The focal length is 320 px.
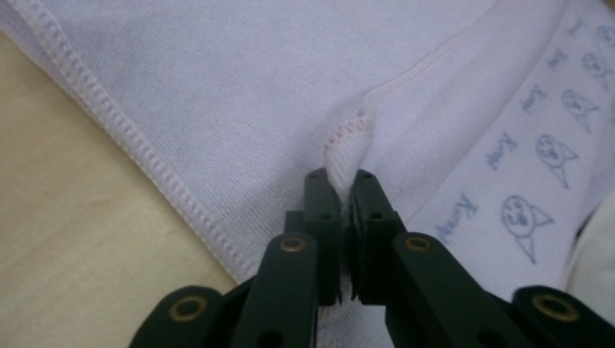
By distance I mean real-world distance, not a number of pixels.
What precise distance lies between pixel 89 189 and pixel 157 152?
1.08 inches

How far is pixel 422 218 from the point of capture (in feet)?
0.476

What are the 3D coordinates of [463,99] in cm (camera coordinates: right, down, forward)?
(8.9, -4.3, 17.9)

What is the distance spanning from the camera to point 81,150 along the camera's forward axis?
101mm

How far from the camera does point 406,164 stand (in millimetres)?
143

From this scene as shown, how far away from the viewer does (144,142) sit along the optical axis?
0.090 metres

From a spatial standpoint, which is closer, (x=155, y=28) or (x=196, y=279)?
(x=196, y=279)

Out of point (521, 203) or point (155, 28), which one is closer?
point (155, 28)

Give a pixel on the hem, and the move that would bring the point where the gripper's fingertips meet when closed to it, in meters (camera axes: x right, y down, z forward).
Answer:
[347,142], offset (0.004, -0.018, -0.003)

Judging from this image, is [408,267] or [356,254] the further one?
[356,254]

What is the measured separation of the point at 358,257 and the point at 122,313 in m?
0.068

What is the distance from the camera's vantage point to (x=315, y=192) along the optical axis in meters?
0.091

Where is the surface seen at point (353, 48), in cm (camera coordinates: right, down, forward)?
(2.4, -6.7, 16.8)

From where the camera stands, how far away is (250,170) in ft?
0.337

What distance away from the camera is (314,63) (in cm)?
15.1

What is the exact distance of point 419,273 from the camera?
6.0 centimetres

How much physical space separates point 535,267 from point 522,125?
0.090 metres

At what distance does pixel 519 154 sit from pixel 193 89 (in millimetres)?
188
